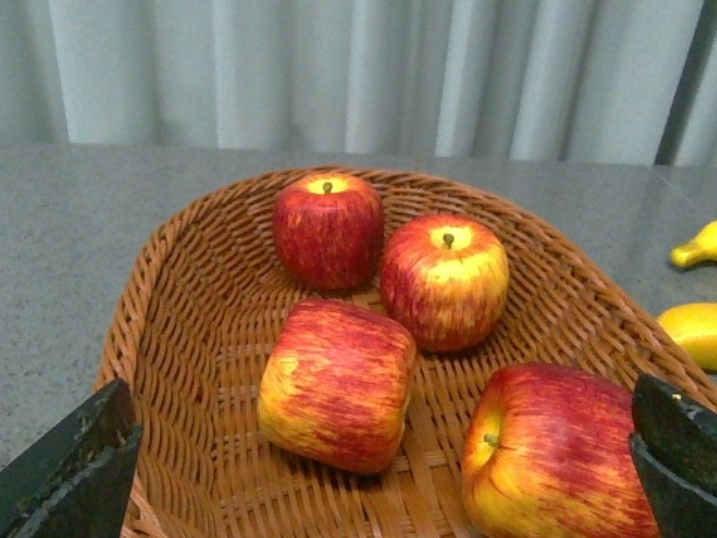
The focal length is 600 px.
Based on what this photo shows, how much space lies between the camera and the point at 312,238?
0.343 m

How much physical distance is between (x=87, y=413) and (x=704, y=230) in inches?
19.50

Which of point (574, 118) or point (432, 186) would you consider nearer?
point (432, 186)

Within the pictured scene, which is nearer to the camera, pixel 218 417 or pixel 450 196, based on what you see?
pixel 218 417

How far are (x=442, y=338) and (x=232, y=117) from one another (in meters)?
0.415

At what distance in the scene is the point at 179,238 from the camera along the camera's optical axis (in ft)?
1.122

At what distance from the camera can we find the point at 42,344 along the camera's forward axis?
0.342 metres

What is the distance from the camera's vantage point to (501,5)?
1.993 ft

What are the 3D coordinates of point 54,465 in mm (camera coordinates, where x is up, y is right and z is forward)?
(-25, -39, 74)

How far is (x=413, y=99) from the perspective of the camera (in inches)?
26.23

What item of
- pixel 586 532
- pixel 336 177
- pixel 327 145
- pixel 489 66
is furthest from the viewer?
pixel 327 145

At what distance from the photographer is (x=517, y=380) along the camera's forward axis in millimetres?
216

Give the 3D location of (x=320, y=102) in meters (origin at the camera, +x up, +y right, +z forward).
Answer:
(0.187, -0.043, 0.667)

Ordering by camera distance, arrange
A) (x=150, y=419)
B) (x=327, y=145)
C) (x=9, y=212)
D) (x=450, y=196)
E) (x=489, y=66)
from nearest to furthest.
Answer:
(x=150, y=419)
(x=450, y=196)
(x=9, y=212)
(x=489, y=66)
(x=327, y=145)

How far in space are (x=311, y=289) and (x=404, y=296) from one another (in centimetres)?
8.1

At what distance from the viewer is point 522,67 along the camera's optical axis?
643 mm

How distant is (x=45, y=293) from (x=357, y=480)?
0.848 feet

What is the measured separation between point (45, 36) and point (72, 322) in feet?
1.361

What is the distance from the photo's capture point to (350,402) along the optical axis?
225 millimetres

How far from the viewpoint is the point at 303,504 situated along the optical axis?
0.246 metres

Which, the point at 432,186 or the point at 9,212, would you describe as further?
the point at 9,212

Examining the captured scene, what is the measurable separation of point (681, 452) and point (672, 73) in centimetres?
64.0

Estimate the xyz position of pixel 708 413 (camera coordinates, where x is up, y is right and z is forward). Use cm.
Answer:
(-2.1, 5.2, 9.2)
